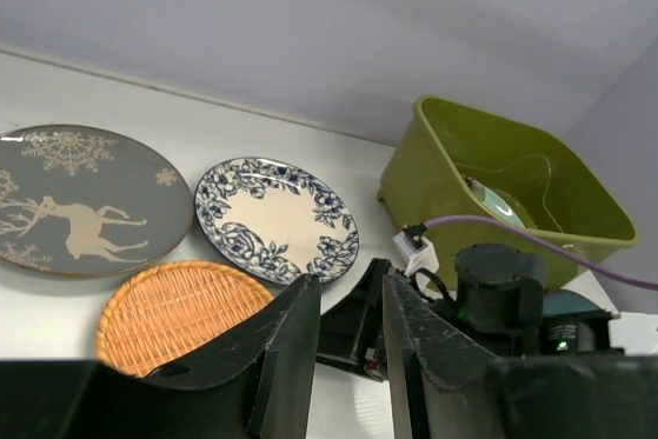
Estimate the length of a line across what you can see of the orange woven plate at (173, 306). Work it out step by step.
Real span ≈ 15.3 cm
Opposite edges: (96, 350), (238, 271)
Apparent span = √((238 - 96)² + (350 - 271)²) = 162 px
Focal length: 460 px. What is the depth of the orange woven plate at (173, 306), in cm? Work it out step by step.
Depth = focal length × real span / apparent span = 460 × 15.3 / 162 = 43.4 cm
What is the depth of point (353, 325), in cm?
42.1
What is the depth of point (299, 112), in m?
0.798
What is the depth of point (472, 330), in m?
0.372
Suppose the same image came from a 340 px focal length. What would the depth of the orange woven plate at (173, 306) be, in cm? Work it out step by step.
Depth = focal length × real span / apparent span = 340 × 15.3 / 162 = 32.1 cm
